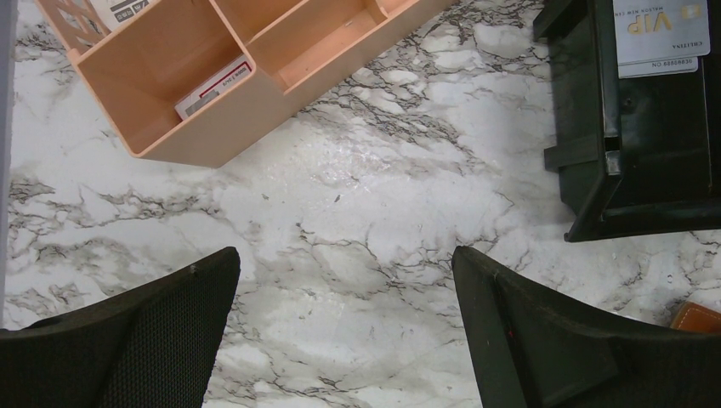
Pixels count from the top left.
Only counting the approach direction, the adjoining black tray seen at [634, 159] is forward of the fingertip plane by 10.6 cm.
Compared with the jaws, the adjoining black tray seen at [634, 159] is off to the right.
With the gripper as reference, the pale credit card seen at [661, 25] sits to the right.
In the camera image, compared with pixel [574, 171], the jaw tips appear lower.
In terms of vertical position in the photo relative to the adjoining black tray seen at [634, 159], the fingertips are further down.
